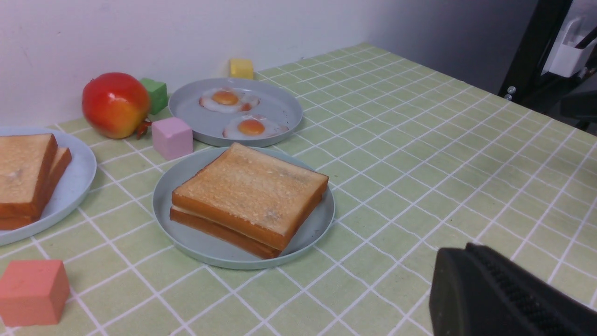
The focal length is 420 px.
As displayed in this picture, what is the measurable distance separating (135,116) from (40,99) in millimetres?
122

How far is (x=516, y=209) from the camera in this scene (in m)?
0.514

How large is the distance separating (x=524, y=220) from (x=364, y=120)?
267 mm

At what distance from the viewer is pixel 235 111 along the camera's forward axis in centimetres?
61.7

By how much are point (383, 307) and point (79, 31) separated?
46.6 cm

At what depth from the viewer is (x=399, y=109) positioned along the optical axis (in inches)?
27.70

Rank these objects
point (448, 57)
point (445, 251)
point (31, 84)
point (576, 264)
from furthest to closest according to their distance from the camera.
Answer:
point (448, 57)
point (31, 84)
point (576, 264)
point (445, 251)

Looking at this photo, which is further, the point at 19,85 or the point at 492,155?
the point at 492,155

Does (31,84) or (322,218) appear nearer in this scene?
(322,218)

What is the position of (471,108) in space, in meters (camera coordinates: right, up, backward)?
(0.300, 0.115, -0.745)

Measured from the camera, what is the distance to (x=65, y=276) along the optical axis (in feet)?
1.091

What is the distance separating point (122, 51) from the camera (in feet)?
1.839

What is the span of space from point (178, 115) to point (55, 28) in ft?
0.566

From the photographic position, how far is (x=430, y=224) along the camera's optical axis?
47.0 centimetres

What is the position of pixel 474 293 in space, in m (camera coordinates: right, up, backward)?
(0.039, -0.027, -0.094)

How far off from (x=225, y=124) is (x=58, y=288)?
315mm

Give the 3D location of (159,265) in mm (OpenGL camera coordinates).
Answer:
(-126, -82, -376)

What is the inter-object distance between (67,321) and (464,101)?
692mm

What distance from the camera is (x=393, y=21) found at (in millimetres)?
1016

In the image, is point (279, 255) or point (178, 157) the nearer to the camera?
point (279, 255)

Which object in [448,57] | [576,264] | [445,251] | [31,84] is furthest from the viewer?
[448,57]

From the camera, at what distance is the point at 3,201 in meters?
0.366

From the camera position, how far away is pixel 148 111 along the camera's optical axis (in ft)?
1.716
